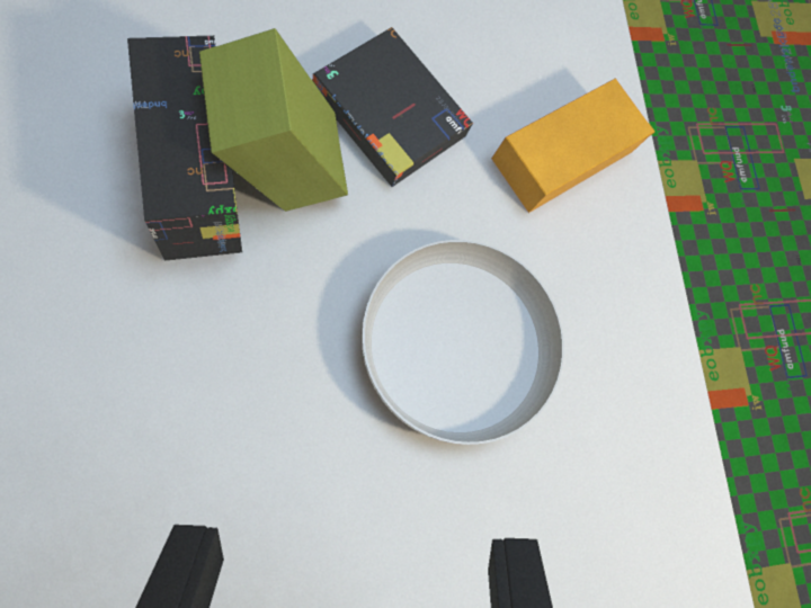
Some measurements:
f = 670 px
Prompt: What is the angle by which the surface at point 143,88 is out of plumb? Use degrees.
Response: 90 deg

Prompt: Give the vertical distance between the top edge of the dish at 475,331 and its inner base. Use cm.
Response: 1.8 centimetres

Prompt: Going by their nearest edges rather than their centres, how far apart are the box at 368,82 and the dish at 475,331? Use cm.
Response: 4.2 centimetres

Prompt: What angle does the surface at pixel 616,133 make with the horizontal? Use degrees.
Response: 0 deg

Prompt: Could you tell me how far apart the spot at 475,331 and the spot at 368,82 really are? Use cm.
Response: 14.7 centimetres

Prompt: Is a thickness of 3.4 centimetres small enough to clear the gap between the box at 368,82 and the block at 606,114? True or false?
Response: false

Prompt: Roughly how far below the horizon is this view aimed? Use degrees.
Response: 72 deg

